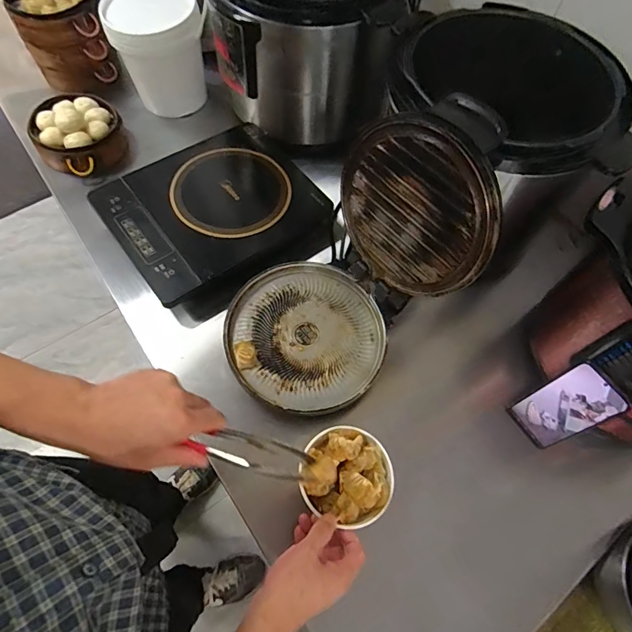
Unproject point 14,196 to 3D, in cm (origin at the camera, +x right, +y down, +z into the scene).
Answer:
(-128.3, -51.0, 175.8)

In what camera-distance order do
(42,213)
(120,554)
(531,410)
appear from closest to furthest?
(120,554) < (531,410) < (42,213)

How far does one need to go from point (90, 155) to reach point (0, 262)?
1.196m

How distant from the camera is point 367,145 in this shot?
56.4 centimetres

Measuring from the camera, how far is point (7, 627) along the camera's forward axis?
240mm

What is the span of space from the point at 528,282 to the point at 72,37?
41.46 inches

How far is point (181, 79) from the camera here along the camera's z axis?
83.7 centimetres

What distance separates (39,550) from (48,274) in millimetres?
1683

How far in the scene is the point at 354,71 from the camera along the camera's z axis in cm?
72.2

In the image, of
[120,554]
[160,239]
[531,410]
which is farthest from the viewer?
[160,239]

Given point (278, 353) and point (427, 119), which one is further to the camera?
point (278, 353)

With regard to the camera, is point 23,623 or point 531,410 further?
point 531,410

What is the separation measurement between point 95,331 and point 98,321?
4.0cm

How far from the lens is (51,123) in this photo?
791 millimetres

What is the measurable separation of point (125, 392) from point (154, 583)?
240mm

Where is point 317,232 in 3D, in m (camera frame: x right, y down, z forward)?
(0.003, -0.158, 0.786)

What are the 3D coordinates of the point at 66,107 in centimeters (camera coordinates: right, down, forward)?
(-48.8, -40.8, 80.9)

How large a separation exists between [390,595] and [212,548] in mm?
798

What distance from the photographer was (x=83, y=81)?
92.1 centimetres

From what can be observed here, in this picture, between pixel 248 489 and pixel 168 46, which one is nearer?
pixel 248 489

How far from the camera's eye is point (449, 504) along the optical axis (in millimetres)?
662

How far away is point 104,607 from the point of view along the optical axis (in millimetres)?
309

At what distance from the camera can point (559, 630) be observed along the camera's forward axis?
584 mm
